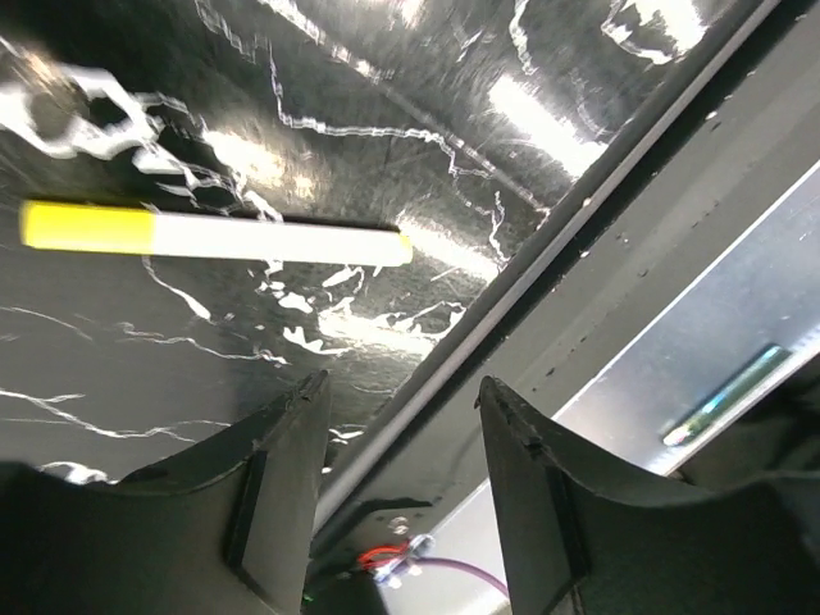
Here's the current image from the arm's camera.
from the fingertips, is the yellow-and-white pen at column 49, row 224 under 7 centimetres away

no

